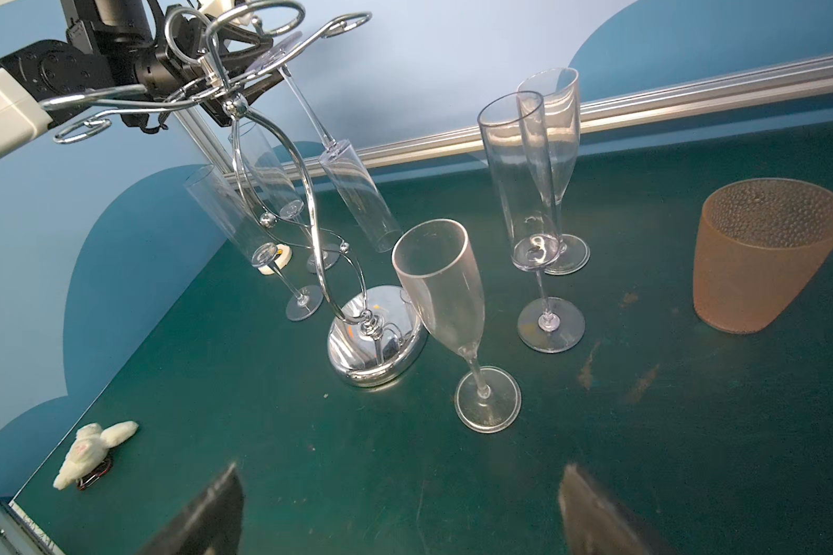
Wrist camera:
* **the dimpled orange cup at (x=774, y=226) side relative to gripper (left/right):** right
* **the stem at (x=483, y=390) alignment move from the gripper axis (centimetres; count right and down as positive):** (9.6, 17.1)
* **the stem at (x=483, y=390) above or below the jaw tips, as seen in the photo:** above
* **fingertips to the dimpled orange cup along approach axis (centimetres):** 21.9
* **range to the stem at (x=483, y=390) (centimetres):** 36.5
